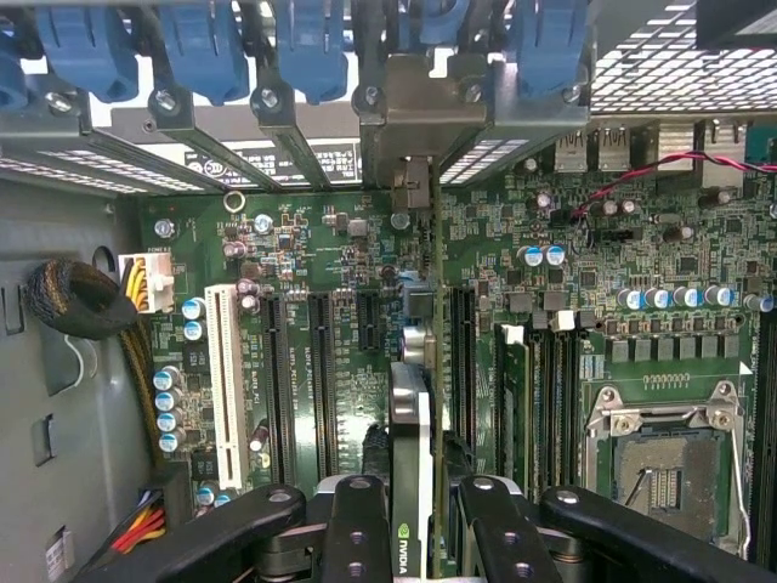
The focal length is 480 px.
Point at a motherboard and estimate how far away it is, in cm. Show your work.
Pixel: (602, 330)
Edge pixels: (153, 342), (758, 364)
Span in pixels = sqrt((758 - 153)^2 + (364 - 342)^2) = 605 px
Actual span ≈ 27.2 cm
Distance from the camera = focal length * actual span / span in pixels = 480 * 27.2 / 605 = 21.6 cm
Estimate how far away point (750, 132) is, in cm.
19.6
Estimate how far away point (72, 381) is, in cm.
16.2
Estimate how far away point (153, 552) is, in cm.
8.0
